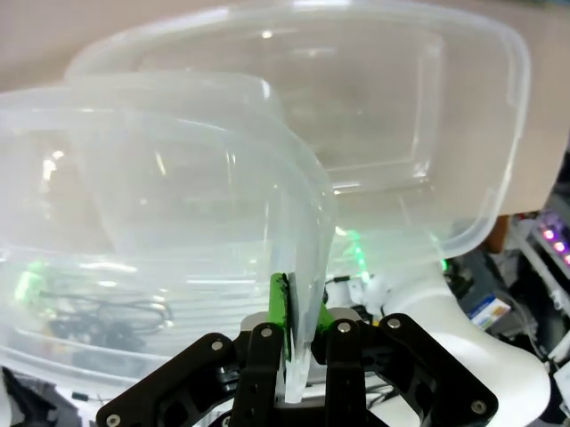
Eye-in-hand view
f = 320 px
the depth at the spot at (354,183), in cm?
32.8

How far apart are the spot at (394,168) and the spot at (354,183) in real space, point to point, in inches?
1.8

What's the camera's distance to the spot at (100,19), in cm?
20.5

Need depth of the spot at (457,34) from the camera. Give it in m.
0.235

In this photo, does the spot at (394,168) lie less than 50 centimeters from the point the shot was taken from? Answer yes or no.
yes

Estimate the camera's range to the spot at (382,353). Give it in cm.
10.3

